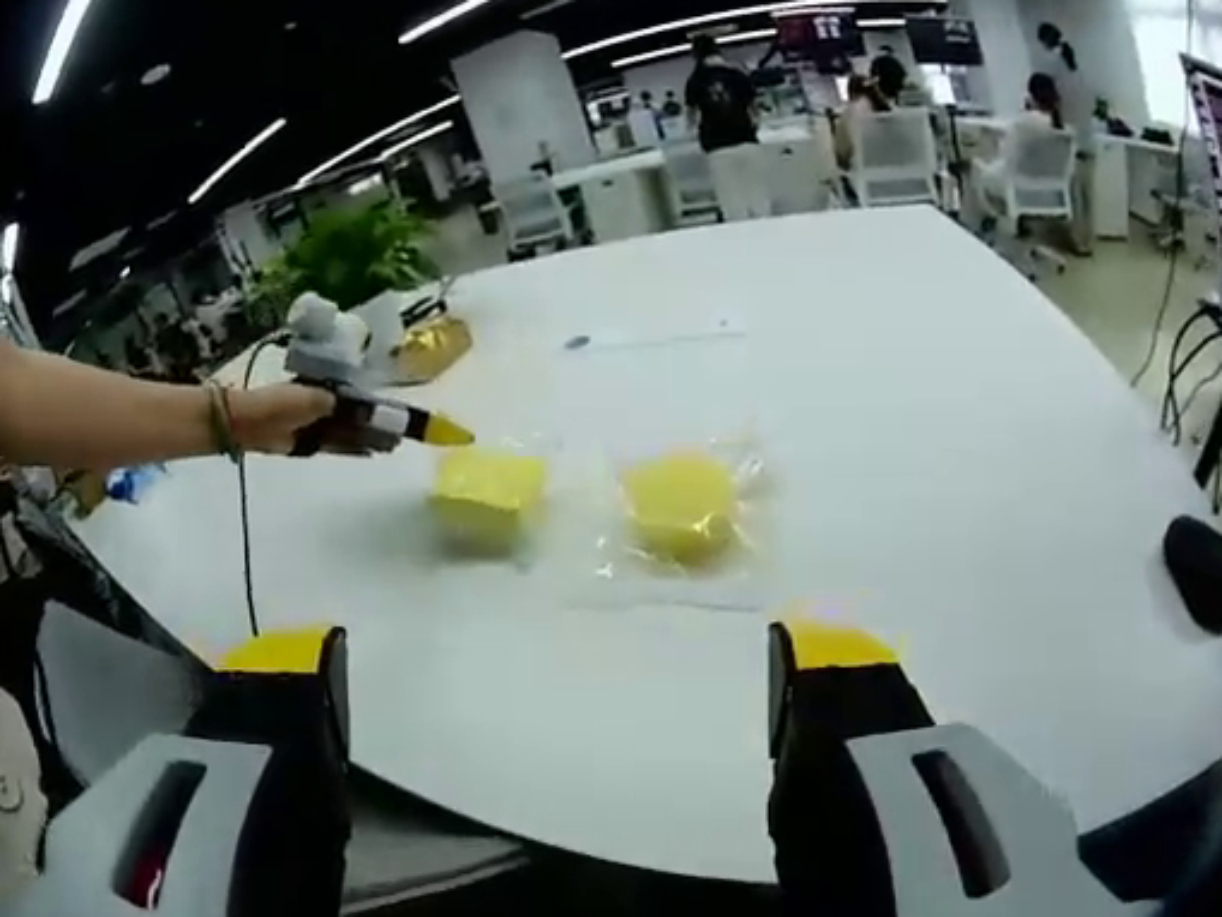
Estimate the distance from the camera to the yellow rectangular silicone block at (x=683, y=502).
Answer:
Somewhere near 33.7cm.
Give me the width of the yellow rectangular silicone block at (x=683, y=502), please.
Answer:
It's about 7.5cm across.
